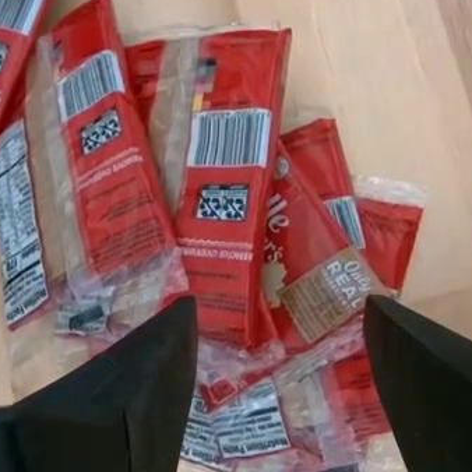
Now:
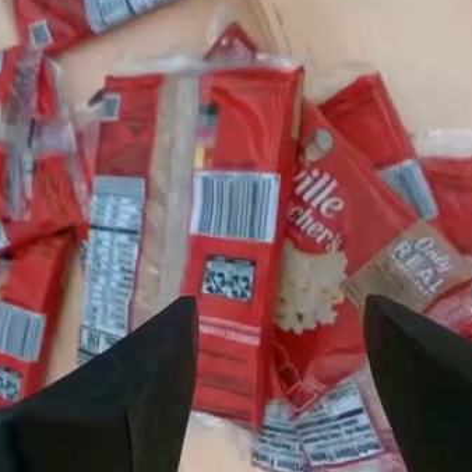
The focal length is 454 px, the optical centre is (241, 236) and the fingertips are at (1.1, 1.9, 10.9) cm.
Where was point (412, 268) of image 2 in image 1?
[339, 284]
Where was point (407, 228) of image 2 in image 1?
[339, 250]
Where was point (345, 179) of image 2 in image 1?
[293, 201]
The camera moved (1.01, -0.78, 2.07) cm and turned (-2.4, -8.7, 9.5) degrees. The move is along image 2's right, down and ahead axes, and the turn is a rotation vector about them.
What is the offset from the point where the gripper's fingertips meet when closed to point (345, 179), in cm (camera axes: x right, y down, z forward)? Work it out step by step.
Same point in image 1: (293, 201)
Lens distortion: small, but the point shifts too little to triangulate reliably
Estimated depth: about 18.5 cm
Right of the camera = (x - centre x) * depth / focal length = (345 - 241) * 18.5 / 454 = 4.2 cm
Down from the camera = (y - centre y) * depth / focal length = (179 - 236) * 18.5 / 454 = -2.3 cm
Offset = (right, down, depth) - fingertips = (4.2, -2.3, 18.5) - (1.1, 1.9, 10.9) = (3.1, -4.2, 7.6) cm
Between the fingers? no
